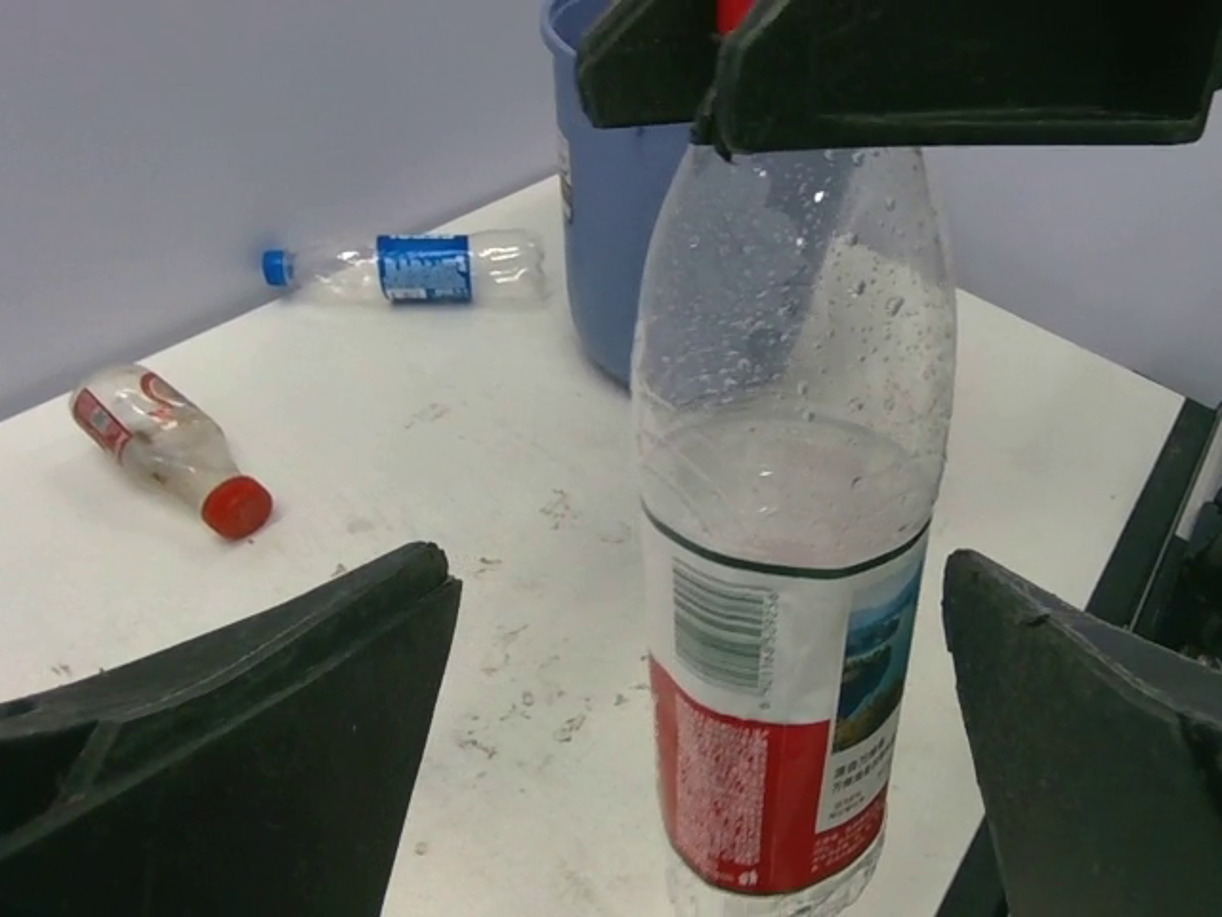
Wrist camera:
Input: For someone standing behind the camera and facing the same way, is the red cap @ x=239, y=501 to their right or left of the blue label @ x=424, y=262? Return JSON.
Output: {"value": "left"}
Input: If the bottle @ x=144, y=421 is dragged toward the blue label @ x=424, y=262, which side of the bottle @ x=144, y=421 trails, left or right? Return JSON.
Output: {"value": "left"}
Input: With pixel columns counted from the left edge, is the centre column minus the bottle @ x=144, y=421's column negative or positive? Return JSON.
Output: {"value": "positive"}
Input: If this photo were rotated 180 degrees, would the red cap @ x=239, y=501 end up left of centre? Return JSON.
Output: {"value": "no"}
